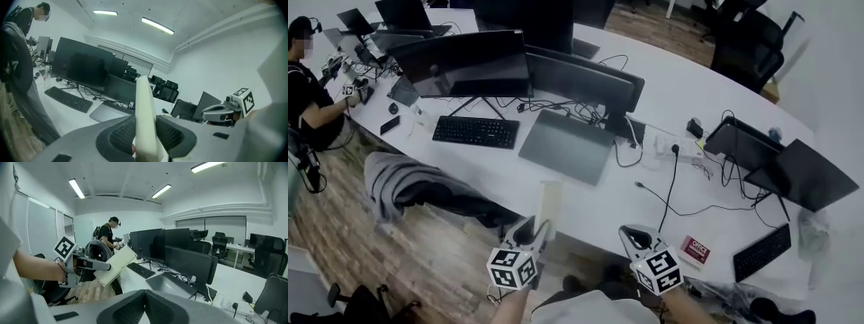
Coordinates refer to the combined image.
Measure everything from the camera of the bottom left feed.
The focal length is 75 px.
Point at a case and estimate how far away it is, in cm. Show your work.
Location: (114, 265)
Endpoints: (98, 281), (131, 249)
Span in the image = √((131 − 98)² + (281 − 249)²) = 46 px
True span ≈ 16.3 cm
Depth = focal length × true span / span in the image = 75 × 16.3 / 46 = 26.6 cm
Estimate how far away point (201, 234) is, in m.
1.21
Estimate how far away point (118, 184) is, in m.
2.76
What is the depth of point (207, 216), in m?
2.59
